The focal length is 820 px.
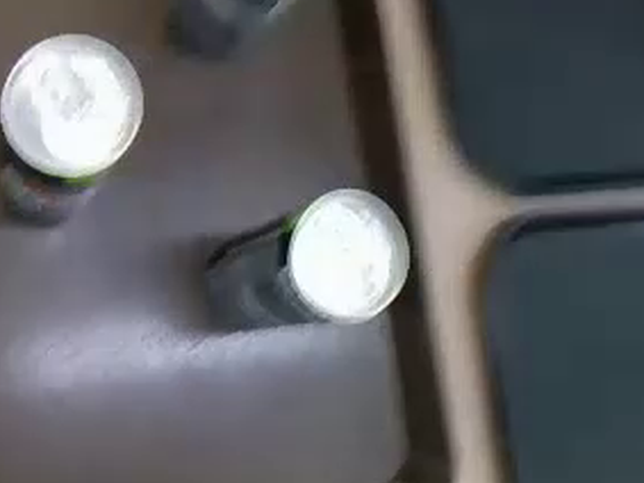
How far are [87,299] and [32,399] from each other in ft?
0.184

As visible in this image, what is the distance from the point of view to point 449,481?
444 millimetres

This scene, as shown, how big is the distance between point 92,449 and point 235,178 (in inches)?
6.26

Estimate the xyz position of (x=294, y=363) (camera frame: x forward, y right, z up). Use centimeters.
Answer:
(43.8, -1.5, -6.5)

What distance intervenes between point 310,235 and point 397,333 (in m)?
0.161

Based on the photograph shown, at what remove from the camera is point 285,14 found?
1.520 ft

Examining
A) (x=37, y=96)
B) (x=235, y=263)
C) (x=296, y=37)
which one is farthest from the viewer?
(x=296, y=37)

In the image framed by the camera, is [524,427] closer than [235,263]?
No

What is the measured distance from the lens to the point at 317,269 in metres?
0.321

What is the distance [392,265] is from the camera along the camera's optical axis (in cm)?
33.4

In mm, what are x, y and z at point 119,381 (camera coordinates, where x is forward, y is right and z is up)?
(398, -102, -68)

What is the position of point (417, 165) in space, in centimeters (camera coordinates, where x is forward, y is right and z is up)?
(49.1, 5.7, 4.6)

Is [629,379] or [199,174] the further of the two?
[629,379]

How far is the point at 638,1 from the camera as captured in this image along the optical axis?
1.972 ft

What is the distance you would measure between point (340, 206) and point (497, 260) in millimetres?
203

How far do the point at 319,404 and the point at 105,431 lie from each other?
118 mm

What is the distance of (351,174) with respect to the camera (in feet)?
1.530

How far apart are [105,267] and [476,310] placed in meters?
0.225

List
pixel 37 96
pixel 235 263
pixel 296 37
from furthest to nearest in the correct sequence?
1. pixel 296 37
2. pixel 235 263
3. pixel 37 96

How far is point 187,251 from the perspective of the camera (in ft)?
1.381

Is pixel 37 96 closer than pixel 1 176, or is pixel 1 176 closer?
pixel 37 96

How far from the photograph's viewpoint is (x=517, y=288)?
1.661 ft

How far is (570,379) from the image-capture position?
516 mm
